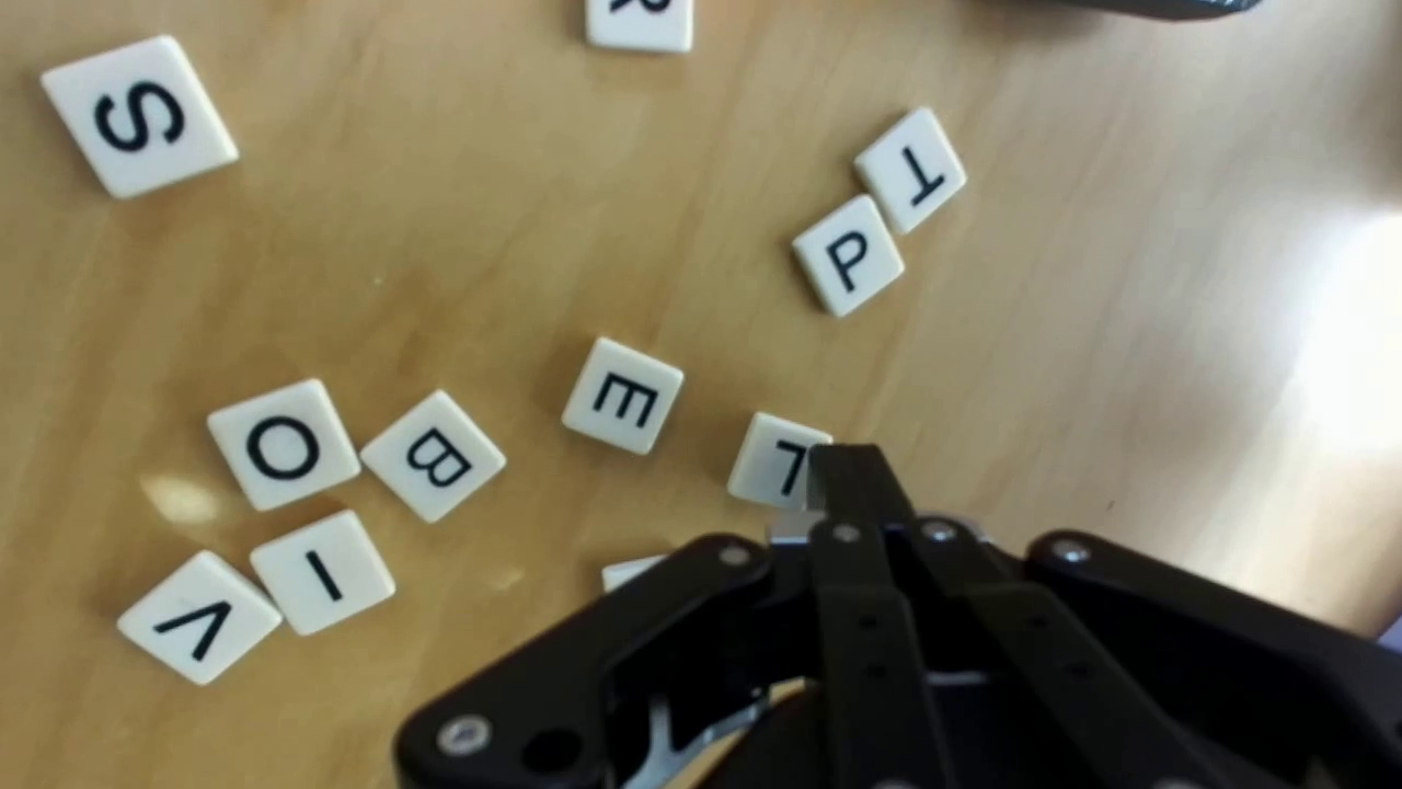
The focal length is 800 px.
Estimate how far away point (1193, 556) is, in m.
0.226
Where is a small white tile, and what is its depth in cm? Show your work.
Pixel: (128, 96)
Endpoints: (81, 149), (201, 83)
Size in pixels = √((201 - 81)² + (149 - 83)²) = 137 px
Physical size ≈ 1.9 cm
Distance = focal length · physical size / size in pixels = 800 · 1.9 / 137 = 11.1 cm
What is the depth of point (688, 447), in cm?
16.7
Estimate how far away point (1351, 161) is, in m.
0.205
